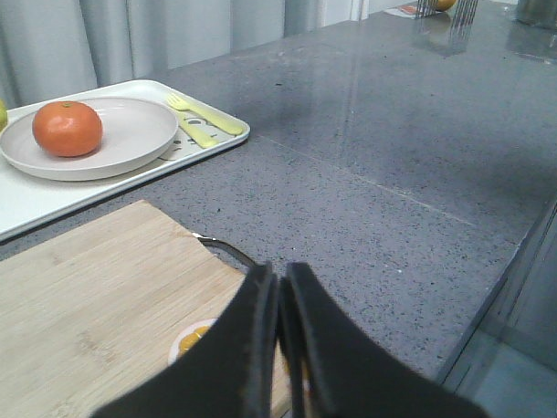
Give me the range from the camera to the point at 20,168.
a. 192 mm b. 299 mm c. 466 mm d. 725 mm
c.
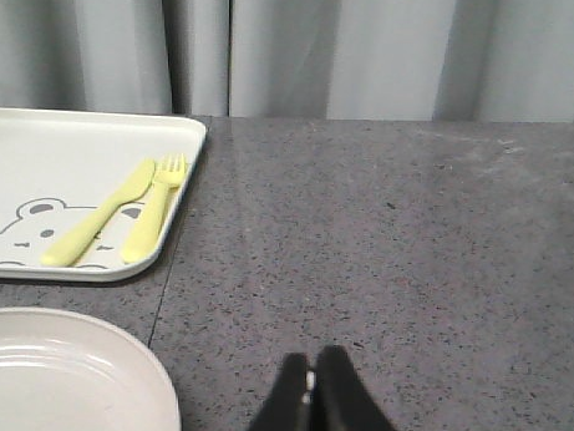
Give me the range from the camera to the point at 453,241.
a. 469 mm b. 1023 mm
a.
